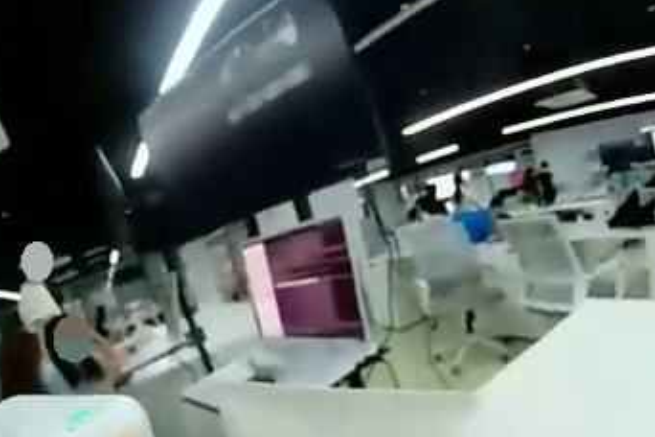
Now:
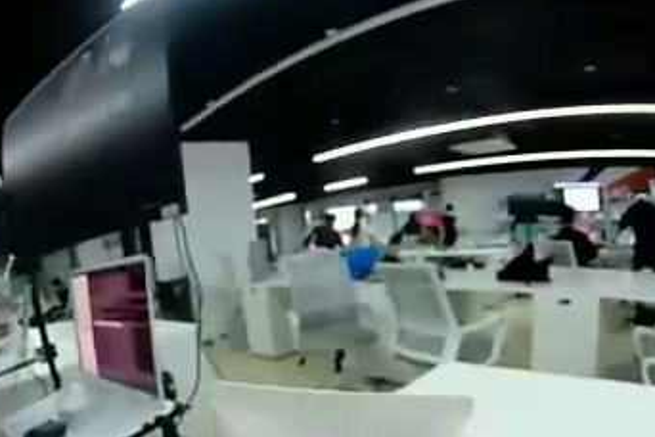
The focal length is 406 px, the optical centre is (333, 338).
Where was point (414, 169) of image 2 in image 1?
[503, 130]
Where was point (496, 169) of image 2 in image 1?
[582, 121]
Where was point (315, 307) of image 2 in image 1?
[439, 273]
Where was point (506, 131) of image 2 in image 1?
[585, 81]
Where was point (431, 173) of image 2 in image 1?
[520, 132]
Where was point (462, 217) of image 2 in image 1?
[557, 172]
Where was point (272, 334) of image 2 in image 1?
[395, 306]
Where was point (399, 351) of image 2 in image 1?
[529, 305]
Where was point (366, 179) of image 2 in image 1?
[457, 146]
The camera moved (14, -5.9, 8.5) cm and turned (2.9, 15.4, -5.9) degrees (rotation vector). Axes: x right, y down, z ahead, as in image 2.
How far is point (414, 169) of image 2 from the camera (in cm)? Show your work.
In image 1: (503, 130)
Lens distortion: too large to triangulate
Depth by eye ~ 508.2 cm
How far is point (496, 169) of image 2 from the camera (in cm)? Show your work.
In image 1: (582, 121)
Lens distortion: too large to triangulate
Depth by eye ~ 476.0 cm
